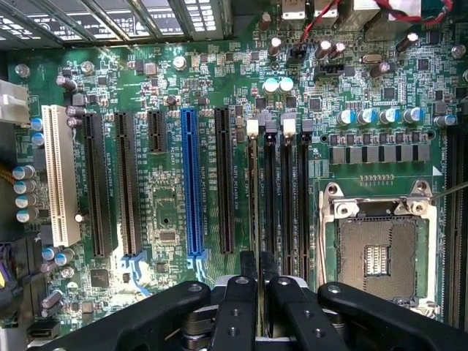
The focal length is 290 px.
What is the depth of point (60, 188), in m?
0.170
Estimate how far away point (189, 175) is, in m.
0.175
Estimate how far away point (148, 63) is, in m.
0.177
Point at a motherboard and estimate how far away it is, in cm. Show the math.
Position in the image: (180, 156)
Endpoints: (19, 176), (445, 160)
Size in pixels = √((445 - 19)² + (176 - 160)²) = 426 px
Actual size ≈ 26.6 cm
Depth = focal length · actual size / size in pixels = 290 · 26.6 / 426 = 18.1 cm
